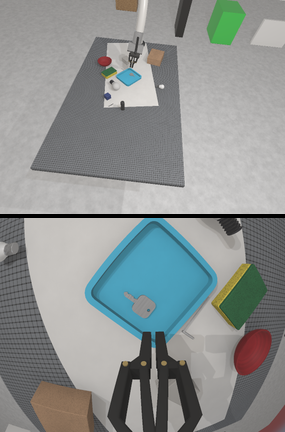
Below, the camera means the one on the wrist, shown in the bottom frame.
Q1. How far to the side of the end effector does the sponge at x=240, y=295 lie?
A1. Right by 12.3 centimeters

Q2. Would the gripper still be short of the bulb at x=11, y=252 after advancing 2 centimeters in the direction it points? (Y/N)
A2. Y

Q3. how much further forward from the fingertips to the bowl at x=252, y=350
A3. 4.9 centimeters

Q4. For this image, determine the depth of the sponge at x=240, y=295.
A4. 18.0 centimeters

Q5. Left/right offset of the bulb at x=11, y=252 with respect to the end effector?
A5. Left by 18.2 centimeters

